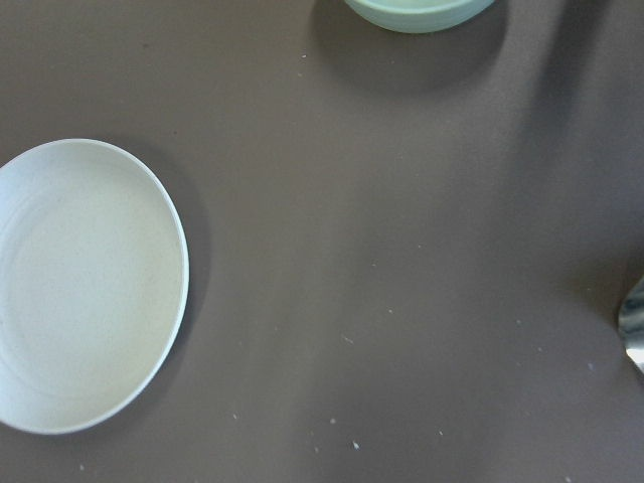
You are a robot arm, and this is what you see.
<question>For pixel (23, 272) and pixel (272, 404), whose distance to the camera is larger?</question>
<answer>pixel (23, 272)</answer>
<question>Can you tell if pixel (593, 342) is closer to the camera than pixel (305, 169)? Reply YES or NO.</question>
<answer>YES</answer>
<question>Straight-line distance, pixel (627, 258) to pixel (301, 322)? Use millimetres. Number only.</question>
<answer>196</answer>
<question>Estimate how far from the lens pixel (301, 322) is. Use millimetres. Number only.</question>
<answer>301</answer>
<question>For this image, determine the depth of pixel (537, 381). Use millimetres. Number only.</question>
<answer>265</answer>
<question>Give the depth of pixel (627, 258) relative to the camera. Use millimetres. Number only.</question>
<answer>265</answer>
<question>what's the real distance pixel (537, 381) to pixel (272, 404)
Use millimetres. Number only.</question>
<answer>160</answer>
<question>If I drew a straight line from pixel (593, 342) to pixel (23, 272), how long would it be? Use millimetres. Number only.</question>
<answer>393</answer>
